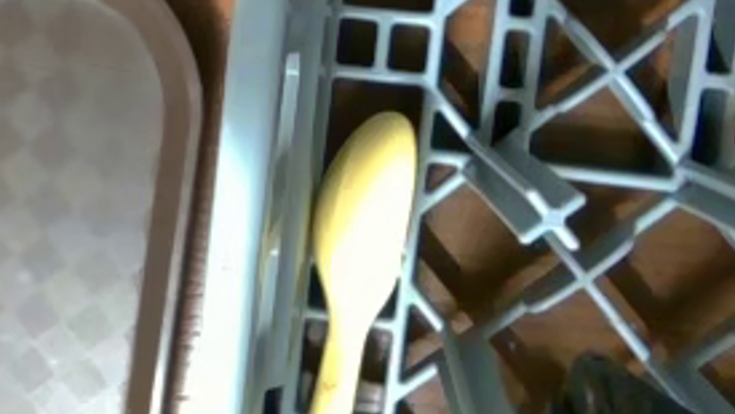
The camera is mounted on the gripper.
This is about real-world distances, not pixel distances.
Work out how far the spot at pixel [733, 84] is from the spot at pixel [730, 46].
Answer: I get 0.009 meters.
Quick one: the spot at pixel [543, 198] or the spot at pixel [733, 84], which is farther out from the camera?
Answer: The spot at pixel [733, 84] is deeper.
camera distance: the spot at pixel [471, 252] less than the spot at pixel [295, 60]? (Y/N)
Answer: N
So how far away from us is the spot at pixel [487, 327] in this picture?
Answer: I'd say 0.252 meters.
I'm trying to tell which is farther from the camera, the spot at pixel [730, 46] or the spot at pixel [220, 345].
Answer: The spot at pixel [730, 46] is further.
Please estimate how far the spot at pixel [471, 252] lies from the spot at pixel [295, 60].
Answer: Somewhere around 0.103 meters.
